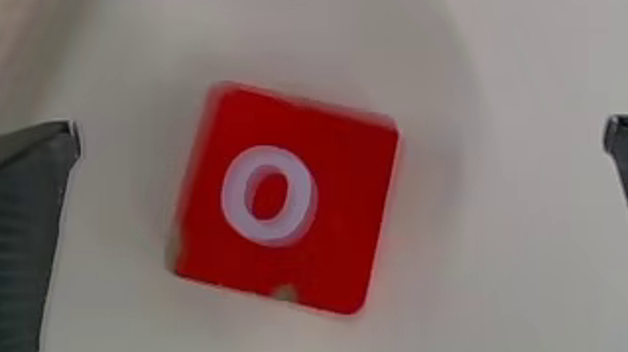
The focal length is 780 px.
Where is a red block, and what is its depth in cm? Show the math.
Pixel: (282, 207)
Opposite edges: (263, 294), (306, 100)
Span in the image = sqrt((306 - 263)^2 + (294 - 100)^2) = 199 px
Actual span ≈ 3.3 cm
Distance from the camera = focal length * actual span / span in the image = 780 * 3.3 / 199 = 12.9 cm
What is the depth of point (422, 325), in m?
0.14
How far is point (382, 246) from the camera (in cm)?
14.1
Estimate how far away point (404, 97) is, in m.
0.15
